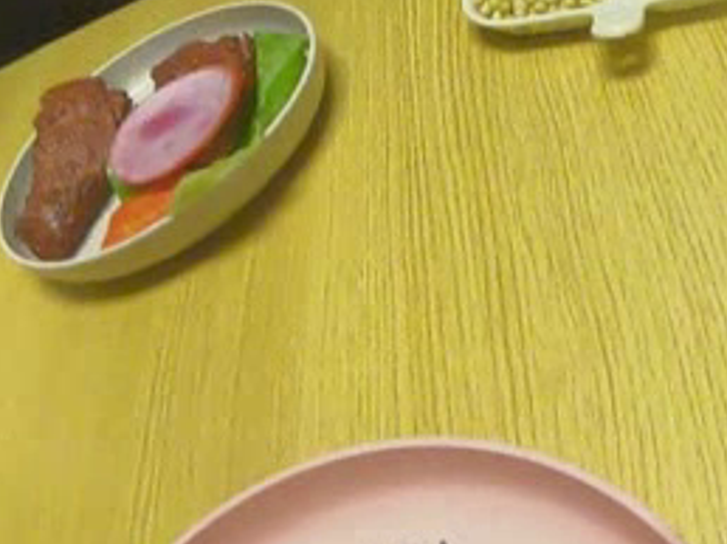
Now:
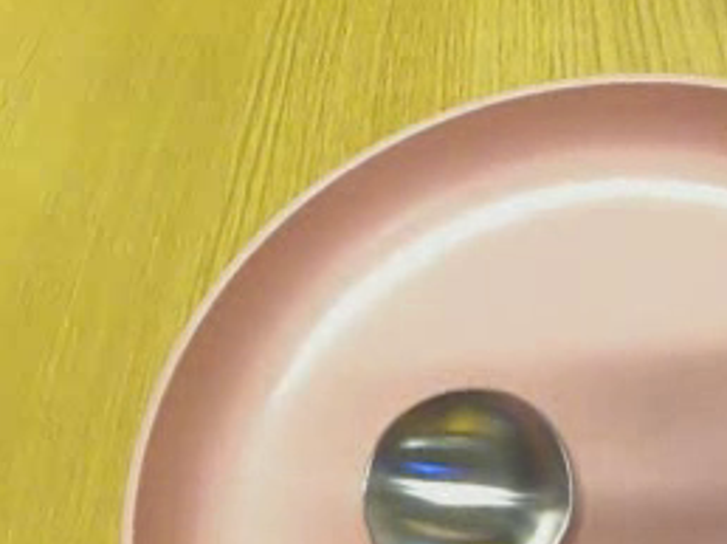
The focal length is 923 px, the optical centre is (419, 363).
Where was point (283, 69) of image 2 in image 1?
[162, 413]
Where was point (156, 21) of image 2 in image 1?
[67, 367]
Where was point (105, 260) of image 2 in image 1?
out of view
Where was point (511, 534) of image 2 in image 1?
out of view
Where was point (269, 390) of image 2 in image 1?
out of view
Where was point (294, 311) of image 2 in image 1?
out of view
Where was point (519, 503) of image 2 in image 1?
out of view
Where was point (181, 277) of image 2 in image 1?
out of view
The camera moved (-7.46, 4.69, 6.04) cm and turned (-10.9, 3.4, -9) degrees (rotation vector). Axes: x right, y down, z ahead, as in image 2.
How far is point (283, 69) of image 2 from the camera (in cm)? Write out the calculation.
In image 1: (162, 413)
Lens distortion: too large to triangulate
Estimated depth ≈ 28.0 cm
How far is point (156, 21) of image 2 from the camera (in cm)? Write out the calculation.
In image 1: (67, 367)
Lens distortion: too large to triangulate
Estimated depth ≈ 31.4 cm
